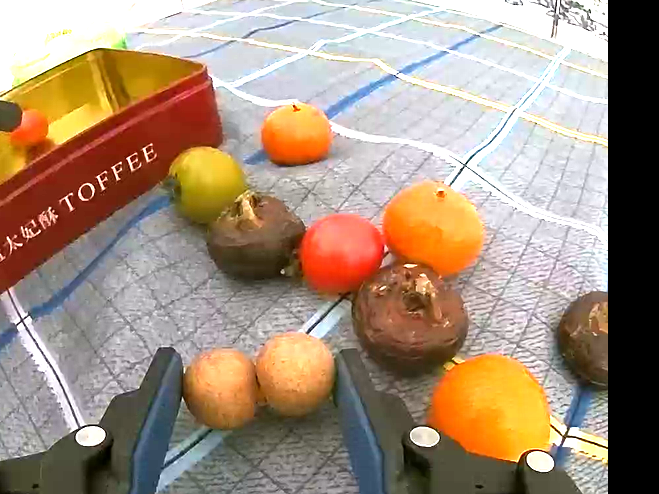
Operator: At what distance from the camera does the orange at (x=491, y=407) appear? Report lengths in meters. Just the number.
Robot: 0.09
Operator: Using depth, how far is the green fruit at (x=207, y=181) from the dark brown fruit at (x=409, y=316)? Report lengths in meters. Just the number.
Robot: 0.10
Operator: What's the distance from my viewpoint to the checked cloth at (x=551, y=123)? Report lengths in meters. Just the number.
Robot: 0.26
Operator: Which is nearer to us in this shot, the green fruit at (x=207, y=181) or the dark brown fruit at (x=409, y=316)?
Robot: dark brown fruit
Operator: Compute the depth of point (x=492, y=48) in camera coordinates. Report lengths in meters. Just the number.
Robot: 0.39
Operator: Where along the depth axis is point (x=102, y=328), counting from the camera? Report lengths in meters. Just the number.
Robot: 0.15
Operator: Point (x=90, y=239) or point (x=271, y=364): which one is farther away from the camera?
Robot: point (x=90, y=239)
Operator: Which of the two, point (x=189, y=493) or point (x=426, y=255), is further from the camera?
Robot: point (x=426, y=255)
